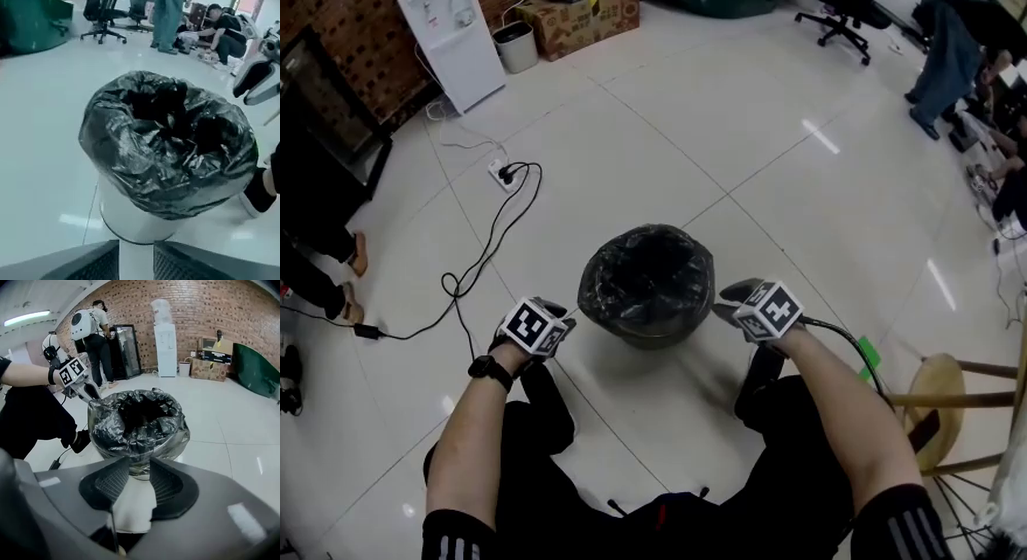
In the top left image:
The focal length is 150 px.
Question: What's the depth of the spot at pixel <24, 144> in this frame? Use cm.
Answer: I'd say 51.2 cm.

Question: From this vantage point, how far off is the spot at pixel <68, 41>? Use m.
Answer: It's roughly 2.033 m from the lens.

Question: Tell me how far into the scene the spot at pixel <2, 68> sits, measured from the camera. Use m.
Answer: Approximately 1.125 m.

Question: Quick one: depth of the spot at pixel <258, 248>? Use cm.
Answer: 35.6 cm, roughly.

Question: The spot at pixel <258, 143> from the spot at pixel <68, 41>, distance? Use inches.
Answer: 101.4 in

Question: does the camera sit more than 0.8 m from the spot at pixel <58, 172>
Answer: no

